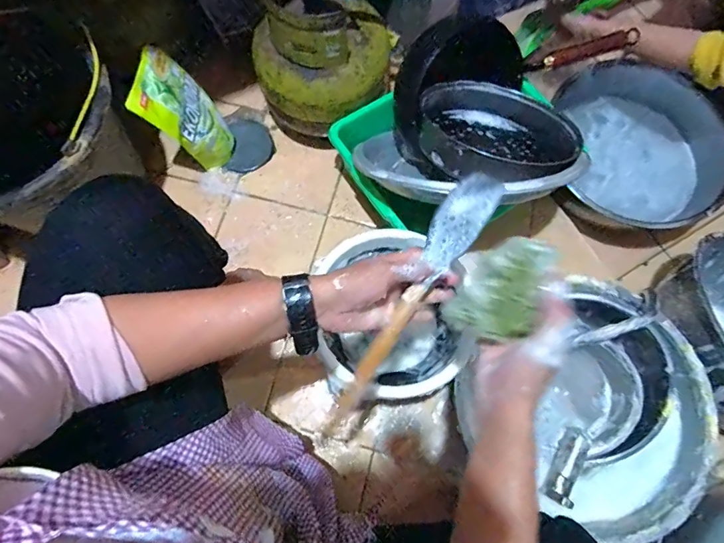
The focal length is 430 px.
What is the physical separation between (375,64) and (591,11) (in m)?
0.46

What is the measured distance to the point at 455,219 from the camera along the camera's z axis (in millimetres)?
419

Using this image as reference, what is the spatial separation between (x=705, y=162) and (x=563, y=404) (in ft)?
2.28

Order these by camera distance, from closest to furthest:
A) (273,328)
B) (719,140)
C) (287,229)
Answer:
(273,328)
(287,229)
(719,140)

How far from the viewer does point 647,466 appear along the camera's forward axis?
0.63 m

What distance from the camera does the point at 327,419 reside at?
728 millimetres

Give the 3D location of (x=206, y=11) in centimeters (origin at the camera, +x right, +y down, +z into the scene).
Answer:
(-27.2, -45.4, 74.3)

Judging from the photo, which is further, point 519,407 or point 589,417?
point 589,417

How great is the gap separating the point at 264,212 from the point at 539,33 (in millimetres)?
707

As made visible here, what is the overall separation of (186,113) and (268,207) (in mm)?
216

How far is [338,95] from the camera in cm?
73.9

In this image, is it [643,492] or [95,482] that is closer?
[95,482]

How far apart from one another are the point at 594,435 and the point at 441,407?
0.24 m

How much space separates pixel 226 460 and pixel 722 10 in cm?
106.1

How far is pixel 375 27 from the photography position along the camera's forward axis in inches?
29.71

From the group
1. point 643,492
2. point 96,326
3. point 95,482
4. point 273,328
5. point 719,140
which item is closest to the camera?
point 95,482

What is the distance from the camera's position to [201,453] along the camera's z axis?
422 millimetres

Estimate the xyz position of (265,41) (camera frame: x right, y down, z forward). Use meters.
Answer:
(-0.167, -0.398, 0.736)

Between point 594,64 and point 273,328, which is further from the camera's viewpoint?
point 594,64

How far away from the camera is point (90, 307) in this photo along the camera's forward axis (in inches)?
12.51

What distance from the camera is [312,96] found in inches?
28.89

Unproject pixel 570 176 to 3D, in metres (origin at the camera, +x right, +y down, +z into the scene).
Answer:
(0.301, -0.136, 0.614)

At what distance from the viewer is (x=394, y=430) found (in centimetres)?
72.3
